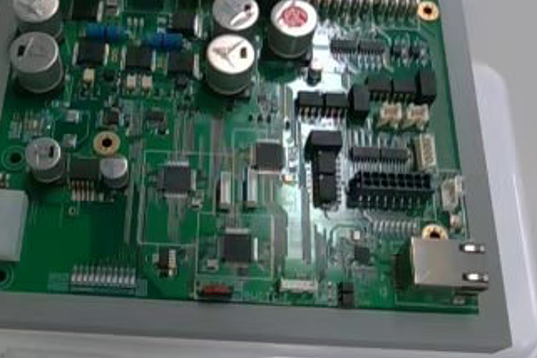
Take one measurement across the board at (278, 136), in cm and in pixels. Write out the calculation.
Actual size ≈ 17.0 cm
Endpoints: (0, 124), (457, 145)
Size in pixels = √((457 − 0)² + (145 − 124)²) = 457 px
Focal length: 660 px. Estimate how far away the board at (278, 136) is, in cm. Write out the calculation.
Depth = focal length × actual size / size in pixels = 660 × 17.0 / 457 = 24.6 cm
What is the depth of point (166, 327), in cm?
21.8
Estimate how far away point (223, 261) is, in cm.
22.7
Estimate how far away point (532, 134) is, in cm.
43.1
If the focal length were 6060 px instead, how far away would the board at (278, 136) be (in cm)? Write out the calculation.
Depth = focal length × actual size / size in pixels = 6060 × 17.0 / 457 = 225.4 cm
